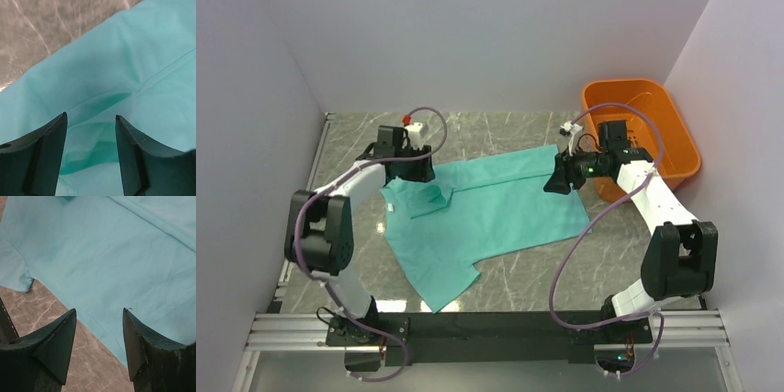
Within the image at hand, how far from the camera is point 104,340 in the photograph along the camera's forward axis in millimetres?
314

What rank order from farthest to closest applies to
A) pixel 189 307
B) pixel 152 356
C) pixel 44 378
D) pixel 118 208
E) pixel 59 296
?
pixel 59 296 → pixel 118 208 → pixel 189 307 → pixel 44 378 → pixel 152 356

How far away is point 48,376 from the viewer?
80mm

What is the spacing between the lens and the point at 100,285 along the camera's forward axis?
0.320 m

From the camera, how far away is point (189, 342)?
25.3 cm

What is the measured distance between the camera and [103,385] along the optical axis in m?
0.312

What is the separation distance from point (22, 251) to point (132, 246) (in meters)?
0.280

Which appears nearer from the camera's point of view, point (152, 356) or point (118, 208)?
point (152, 356)

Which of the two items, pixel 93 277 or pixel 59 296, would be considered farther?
pixel 59 296

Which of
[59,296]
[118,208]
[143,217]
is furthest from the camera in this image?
[59,296]

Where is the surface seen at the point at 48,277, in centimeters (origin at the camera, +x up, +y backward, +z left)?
(3.7, -37.3, 11.5)

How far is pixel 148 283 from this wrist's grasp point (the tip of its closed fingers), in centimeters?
16.5

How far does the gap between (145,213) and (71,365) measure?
1.106 ft

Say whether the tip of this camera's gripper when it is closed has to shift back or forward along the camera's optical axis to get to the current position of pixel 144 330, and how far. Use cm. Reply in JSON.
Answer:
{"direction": "back", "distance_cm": 5.7}

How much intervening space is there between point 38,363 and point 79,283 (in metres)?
0.277

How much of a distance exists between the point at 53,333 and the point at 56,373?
22 millimetres

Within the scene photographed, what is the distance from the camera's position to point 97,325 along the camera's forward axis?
0.321 meters

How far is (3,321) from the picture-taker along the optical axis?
0.433 m

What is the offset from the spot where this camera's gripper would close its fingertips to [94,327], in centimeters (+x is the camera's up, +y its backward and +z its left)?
(-5.1, -17.3, 0.8)

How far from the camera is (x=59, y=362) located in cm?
9.6

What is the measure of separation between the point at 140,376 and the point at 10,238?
0.473 metres

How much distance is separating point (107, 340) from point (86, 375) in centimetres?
8.8

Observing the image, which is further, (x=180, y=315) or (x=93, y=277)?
(x=93, y=277)

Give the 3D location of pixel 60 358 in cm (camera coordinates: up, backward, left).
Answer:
(-3.9, -9.7, 2.3)

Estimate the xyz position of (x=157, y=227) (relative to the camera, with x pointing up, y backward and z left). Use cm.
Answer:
(11.8, -27.7, -10.5)

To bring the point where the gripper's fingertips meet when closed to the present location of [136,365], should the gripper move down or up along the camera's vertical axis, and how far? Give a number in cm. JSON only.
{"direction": "down", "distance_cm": 1.9}

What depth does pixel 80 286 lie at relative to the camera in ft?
1.111
